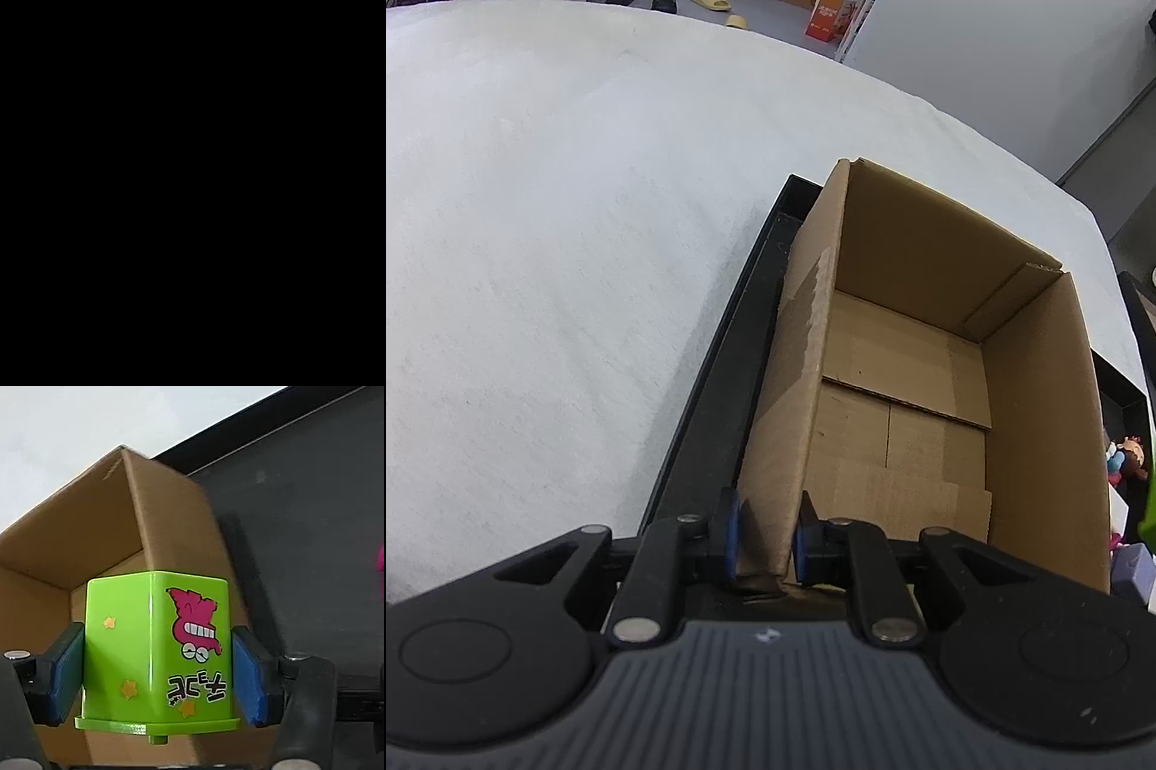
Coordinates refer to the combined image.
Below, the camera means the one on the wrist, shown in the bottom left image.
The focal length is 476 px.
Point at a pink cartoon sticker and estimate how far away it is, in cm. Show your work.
Pixel: (192, 615)
Endpoints: (191, 591), (199, 662)
Size in pixels = √((199 − 191)² + (662 − 591)²) = 71 px
Actual size ≈ 1.9 cm
Depth = focal length × actual size / size in pixels = 476 × 1.9 / 71 = 12.7 cm
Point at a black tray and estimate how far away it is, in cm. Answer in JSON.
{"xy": [336, 419], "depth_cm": 30.6}
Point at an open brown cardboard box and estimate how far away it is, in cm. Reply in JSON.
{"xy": [177, 514], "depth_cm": 25.7}
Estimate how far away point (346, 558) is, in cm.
27.1
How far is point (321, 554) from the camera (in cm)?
28.2
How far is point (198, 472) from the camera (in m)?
0.362
